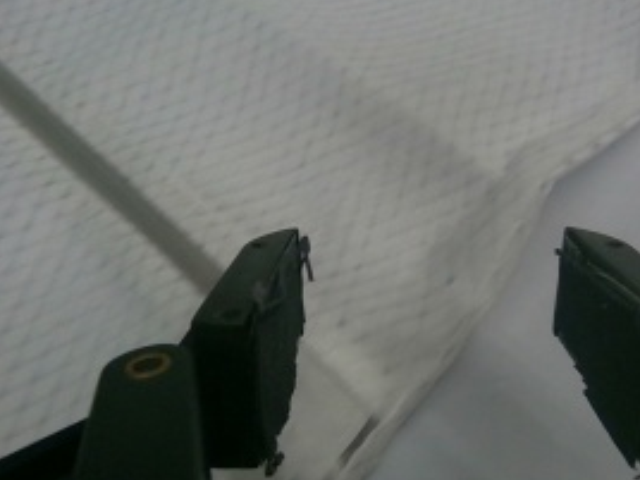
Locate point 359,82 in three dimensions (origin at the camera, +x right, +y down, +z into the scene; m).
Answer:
(0.014, -0.055, 0.182)

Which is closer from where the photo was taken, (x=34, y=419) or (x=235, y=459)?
(x=235, y=459)

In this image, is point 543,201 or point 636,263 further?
point 543,201

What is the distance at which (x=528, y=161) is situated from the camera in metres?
0.163

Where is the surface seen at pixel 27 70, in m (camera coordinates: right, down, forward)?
(-0.101, -0.059, 0.194)

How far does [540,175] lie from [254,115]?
3.83 inches

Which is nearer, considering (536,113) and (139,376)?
(139,376)

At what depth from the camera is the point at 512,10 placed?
19.3 centimetres

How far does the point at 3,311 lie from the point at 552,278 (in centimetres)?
15.9

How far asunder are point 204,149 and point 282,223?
0.126 ft

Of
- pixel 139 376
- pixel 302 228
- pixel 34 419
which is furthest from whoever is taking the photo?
pixel 302 228

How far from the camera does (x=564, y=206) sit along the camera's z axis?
0.157 m

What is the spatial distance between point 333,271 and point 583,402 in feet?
0.261

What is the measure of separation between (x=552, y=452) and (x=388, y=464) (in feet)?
0.144

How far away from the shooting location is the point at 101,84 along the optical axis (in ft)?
0.620

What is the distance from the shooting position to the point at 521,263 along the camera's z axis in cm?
15.1

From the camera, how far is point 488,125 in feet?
0.563

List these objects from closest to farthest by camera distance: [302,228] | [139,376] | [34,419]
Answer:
[139,376], [34,419], [302,228]

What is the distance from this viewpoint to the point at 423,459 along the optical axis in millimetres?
134

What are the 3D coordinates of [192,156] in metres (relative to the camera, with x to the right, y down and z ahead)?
(-0.041, -0.027, 0.175)

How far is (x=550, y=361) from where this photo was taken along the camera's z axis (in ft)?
0.457

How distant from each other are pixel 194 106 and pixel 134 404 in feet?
0.451

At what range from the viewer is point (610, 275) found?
0.079 meters
